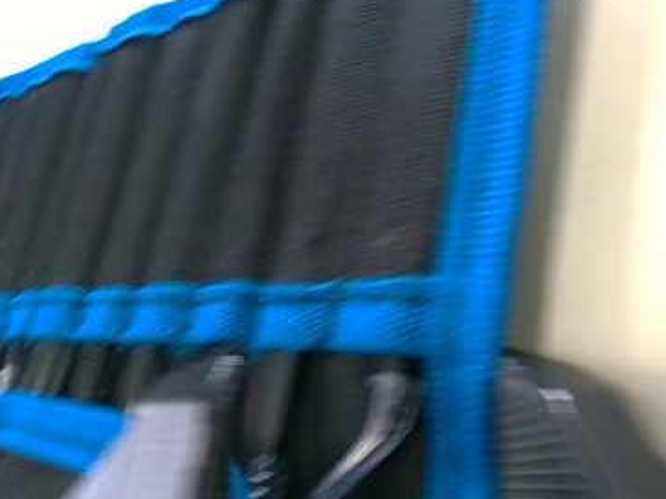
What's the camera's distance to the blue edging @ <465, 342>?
Looking through the camera, the blue edging @ <465, 342> is about 92 mm away.
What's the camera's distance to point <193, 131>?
Looking through the camera, point <193, 131> is about 149 mm away.
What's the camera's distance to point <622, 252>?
Looking through the camera, point <622, 252> is about 100 mm away.
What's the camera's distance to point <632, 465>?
Looking through the camera, point <632, 465> is about 68 mm away.
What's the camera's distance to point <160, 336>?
Looking through the camera, point <160, 336> is about 134 mm away.
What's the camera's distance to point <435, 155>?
Looking through the camera, point <435, 155> is about 107 mm away.
